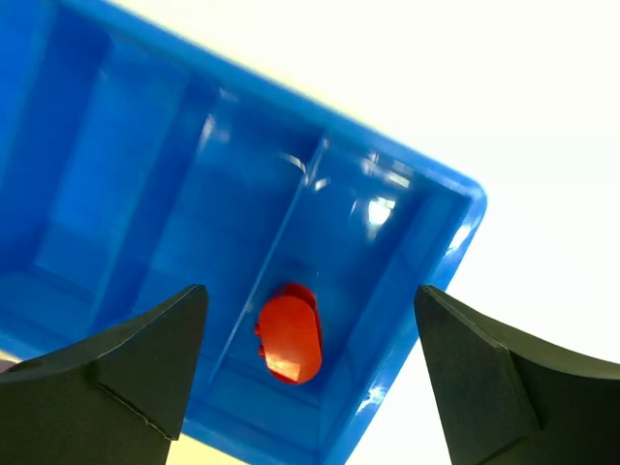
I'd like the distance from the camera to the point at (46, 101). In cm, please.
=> 22.8 centimeters
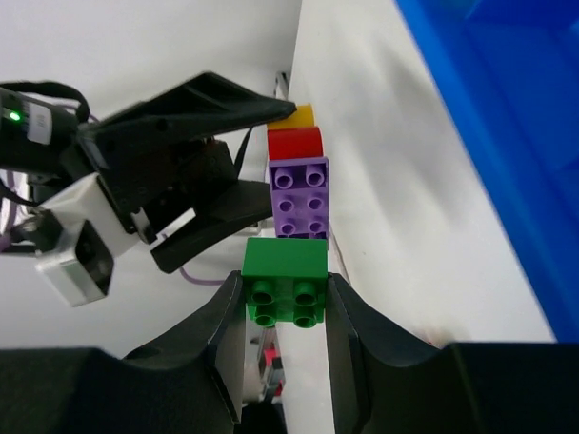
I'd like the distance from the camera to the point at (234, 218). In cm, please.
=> 27.6 centimeters
